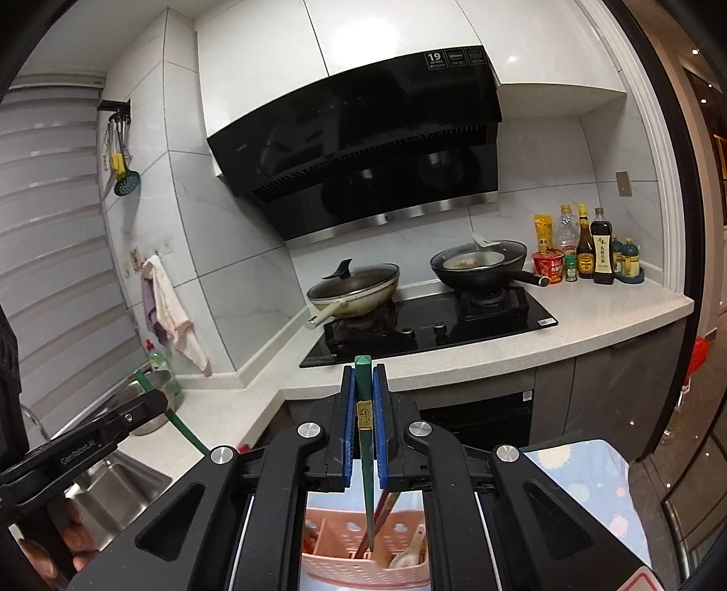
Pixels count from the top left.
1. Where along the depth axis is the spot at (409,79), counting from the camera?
566 mm
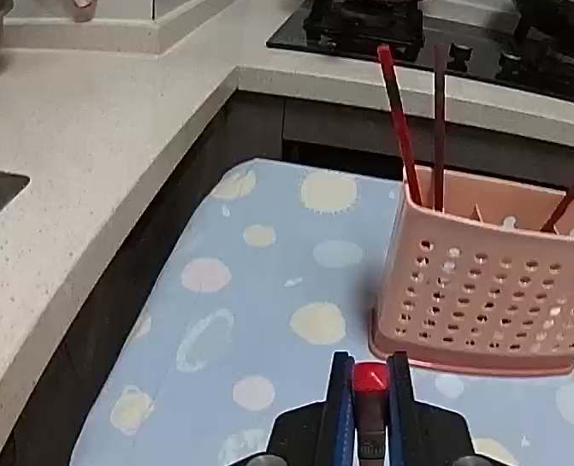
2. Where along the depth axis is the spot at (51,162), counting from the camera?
504 mm
